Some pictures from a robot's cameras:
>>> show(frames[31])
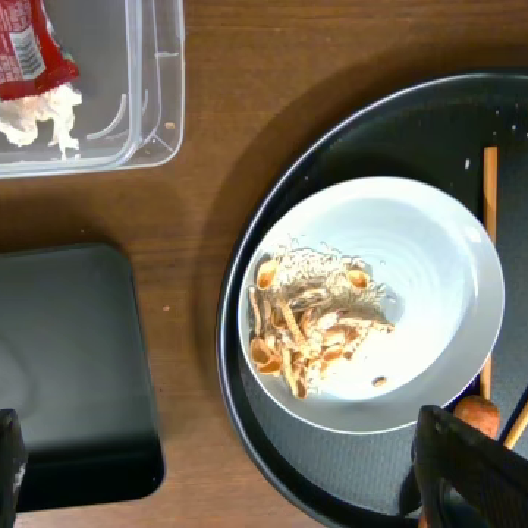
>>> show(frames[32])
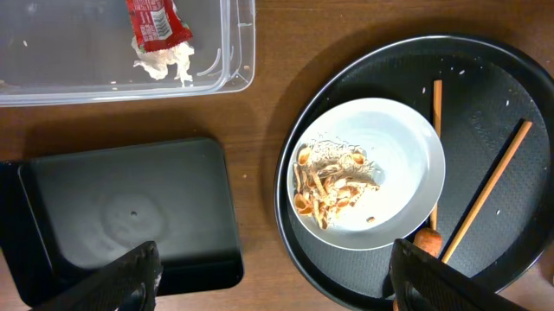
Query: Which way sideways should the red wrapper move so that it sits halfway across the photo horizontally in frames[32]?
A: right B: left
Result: A
